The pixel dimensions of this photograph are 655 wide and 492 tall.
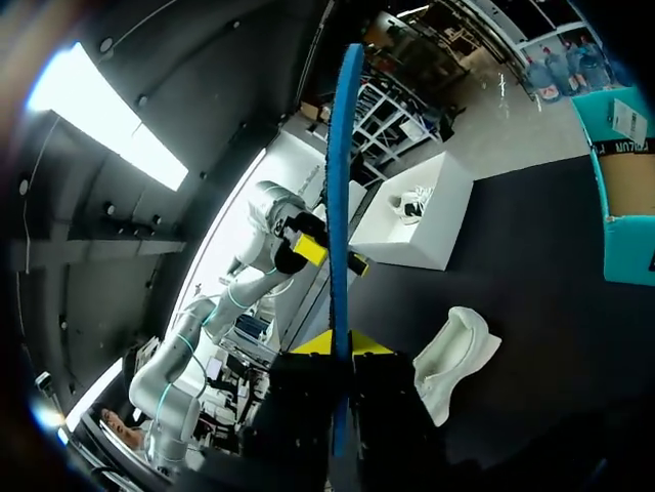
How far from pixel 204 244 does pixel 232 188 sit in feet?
4.475

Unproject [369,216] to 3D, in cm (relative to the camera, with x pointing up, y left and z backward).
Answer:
(13.9, -10.6, -83.4)

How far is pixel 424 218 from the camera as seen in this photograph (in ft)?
1.537

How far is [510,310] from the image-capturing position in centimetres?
29.6

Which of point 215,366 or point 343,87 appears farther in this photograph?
point 215,366

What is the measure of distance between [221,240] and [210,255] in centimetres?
42.8

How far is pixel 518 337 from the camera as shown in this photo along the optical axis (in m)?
0.253

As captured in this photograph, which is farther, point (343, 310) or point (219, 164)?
point (219, 164)

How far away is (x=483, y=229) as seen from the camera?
1.477ft

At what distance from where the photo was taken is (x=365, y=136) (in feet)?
13.581

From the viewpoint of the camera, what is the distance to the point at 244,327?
126.38 inches

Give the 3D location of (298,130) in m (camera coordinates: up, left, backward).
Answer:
(2.866, 1.054, -4.427)

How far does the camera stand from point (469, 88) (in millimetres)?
2651

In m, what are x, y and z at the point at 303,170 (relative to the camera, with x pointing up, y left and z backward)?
(1.850, 0.898, -4.585)

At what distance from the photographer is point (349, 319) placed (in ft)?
2.611

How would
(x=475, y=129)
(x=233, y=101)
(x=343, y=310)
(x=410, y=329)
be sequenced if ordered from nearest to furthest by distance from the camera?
(x=343, y=310), (x=410, y=329), (x=475, y=129), (x=233, y=101)

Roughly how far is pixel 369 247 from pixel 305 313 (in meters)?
0.796

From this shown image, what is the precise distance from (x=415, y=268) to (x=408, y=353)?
263 millimetres

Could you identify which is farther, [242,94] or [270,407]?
[242,94]

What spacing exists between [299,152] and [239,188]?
158.4cm

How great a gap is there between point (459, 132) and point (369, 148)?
2335 mm

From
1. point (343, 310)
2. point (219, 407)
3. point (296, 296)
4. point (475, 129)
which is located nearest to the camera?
point (343, 310)

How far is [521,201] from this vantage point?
365 millimetres
